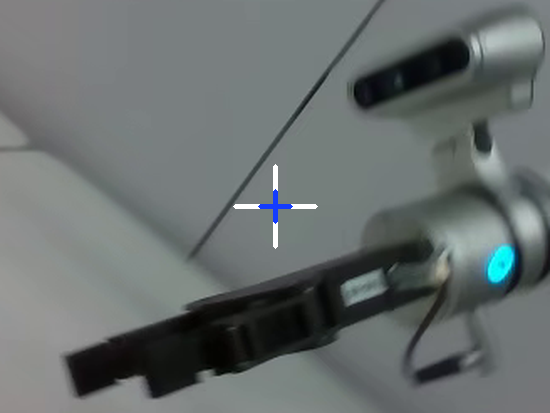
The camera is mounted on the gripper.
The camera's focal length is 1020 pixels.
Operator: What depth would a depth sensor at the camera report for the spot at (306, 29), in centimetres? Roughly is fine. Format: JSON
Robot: {"result_cm": 83}
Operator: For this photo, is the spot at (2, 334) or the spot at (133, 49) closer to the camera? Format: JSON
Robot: {"result": "spot at (2, 334)"}
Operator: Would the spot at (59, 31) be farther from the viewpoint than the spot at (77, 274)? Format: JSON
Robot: {"result": true}
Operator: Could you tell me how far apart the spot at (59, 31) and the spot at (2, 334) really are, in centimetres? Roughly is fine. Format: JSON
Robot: {"result_cm": 39}
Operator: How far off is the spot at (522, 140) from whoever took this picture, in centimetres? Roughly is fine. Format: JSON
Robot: {"result_cm": 81}
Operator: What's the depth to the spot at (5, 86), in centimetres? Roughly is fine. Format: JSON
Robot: {"result_cm": 89}
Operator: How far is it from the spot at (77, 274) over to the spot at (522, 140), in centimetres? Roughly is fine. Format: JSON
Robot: {"result_cm": 37}
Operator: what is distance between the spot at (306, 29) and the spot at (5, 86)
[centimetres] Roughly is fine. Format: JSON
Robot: {"result_cm": 27}
